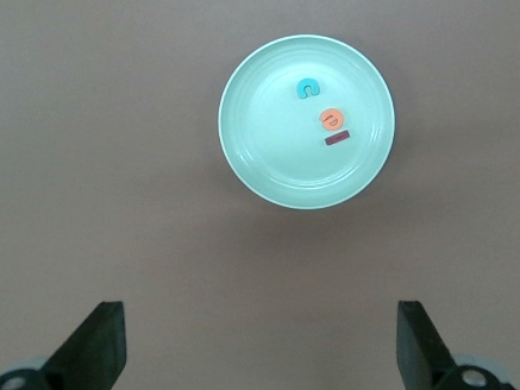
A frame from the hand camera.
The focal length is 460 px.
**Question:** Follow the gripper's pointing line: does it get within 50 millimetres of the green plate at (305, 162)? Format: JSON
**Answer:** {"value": true}

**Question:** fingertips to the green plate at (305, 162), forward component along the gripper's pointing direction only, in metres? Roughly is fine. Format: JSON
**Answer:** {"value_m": 0.38}

